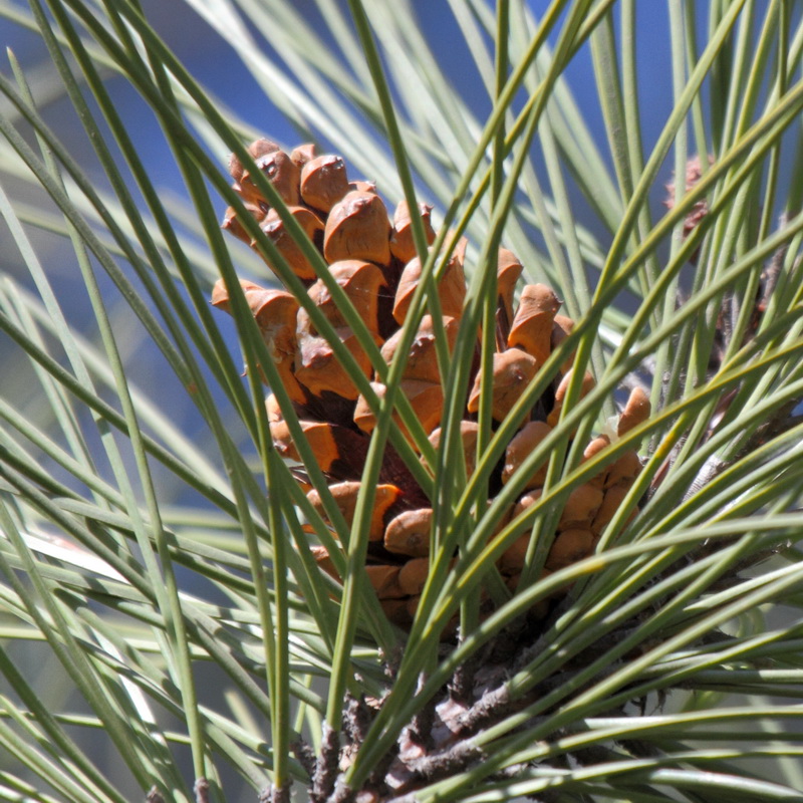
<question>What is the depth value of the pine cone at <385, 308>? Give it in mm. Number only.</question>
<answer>244</answer>
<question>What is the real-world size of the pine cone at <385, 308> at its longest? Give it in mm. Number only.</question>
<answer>90</answer>
